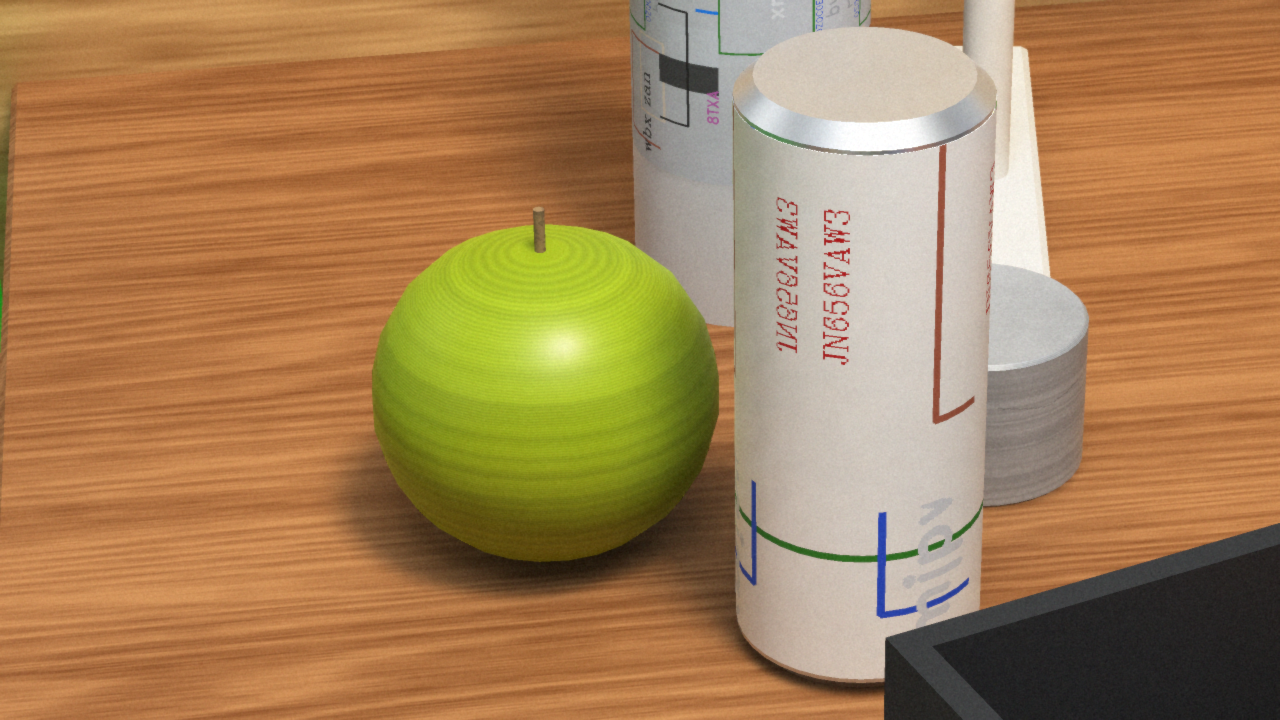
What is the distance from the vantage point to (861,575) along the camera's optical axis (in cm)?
73.2

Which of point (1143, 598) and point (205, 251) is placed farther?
point (205, 251)

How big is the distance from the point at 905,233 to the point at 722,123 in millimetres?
173

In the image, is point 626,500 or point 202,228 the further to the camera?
point 202,228

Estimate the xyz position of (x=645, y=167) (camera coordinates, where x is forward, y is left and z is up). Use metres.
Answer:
(0.884, -0.001, 0.048)

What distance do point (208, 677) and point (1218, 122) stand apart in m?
0.366

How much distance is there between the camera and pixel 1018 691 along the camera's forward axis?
648 millimetres

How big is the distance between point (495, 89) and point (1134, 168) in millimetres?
186

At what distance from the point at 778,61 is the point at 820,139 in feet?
0.101

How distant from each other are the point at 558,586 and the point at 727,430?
7.7 centimetres

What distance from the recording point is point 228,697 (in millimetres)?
753

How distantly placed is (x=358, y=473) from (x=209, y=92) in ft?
0.715

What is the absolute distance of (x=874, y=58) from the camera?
0.710m

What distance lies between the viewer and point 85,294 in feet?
2.986

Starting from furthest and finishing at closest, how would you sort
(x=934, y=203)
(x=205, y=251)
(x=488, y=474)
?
1. (x=205, y=251)
2. (x=488, y=474)
3. (x=934, y=203)

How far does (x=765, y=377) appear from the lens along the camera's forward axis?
28.33 inches

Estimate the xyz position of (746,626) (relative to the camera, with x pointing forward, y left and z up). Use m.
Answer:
(0.759, -0.023, -0.058)

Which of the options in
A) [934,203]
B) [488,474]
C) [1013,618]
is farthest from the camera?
[488,474]

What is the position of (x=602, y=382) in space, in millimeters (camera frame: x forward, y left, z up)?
(755, 8, -5)

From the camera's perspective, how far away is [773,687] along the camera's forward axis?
75.2cm

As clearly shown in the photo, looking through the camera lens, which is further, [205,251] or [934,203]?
[205,251]

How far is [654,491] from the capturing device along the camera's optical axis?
30.31 inches

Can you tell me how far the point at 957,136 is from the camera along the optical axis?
0.689 m
